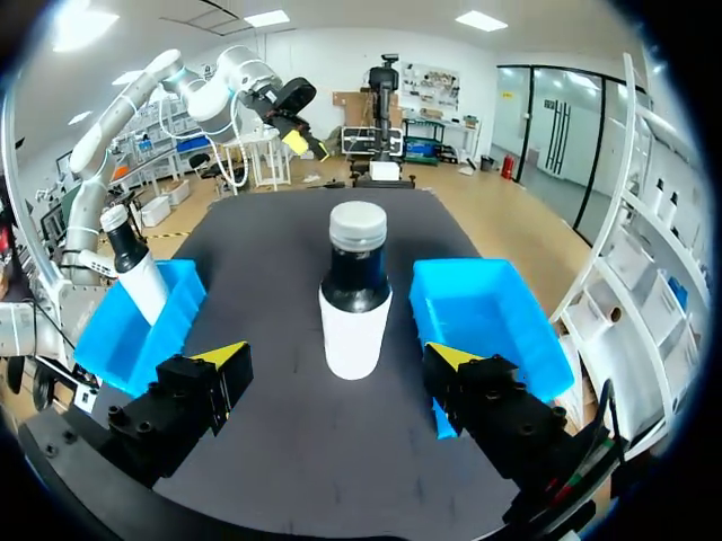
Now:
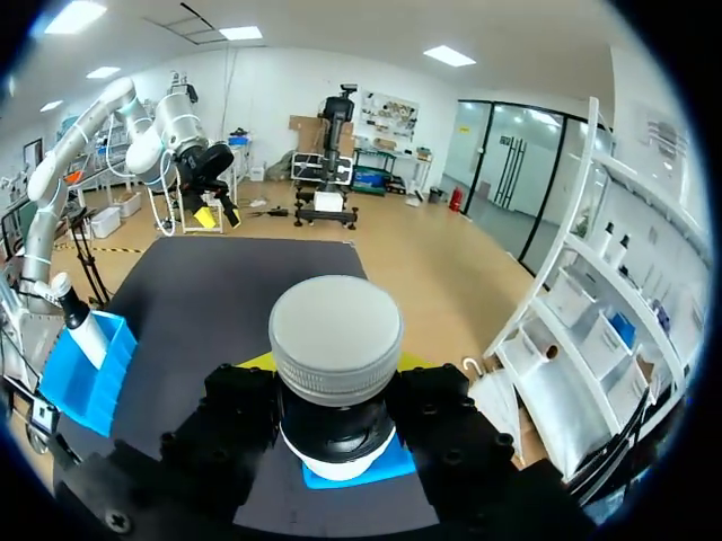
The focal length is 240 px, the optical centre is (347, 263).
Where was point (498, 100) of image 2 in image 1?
[536, 64]
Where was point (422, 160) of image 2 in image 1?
[470, 128]
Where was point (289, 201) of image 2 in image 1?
[343, 174]
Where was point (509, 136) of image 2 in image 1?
[553, 100]
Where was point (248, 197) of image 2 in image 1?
[302, 174]
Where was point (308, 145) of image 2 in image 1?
[356, 119]
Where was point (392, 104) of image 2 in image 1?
[432, 73]
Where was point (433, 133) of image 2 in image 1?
[477, 101]
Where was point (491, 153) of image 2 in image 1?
[537, 118]
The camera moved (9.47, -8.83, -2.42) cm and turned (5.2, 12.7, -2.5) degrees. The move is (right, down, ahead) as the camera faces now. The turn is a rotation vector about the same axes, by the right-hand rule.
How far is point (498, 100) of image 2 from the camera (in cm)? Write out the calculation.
In image 1: (536, 64)
Lens distortion: too large to triangulate
Estimated depth ≈ 279.6 cm
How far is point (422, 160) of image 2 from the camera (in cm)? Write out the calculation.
In image 1: (470, 128)
Lens distortion: too large to triangulate
Estimated depth ≈ 415.2 cm
